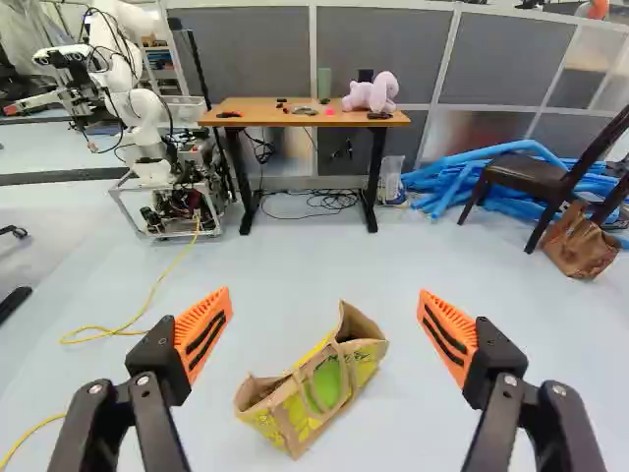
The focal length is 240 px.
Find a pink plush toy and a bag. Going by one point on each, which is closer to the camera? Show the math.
Pink plush toy: pixel (370, 95), depth ≈ 127.9 cm
Bag: pixel (291, 407), depth ≈ 69.1 cm
Comparison: 69.1 < 127.9
Closer to the camera: bag
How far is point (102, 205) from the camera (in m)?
1.913
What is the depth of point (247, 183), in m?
1.564
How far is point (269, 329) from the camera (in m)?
1.090
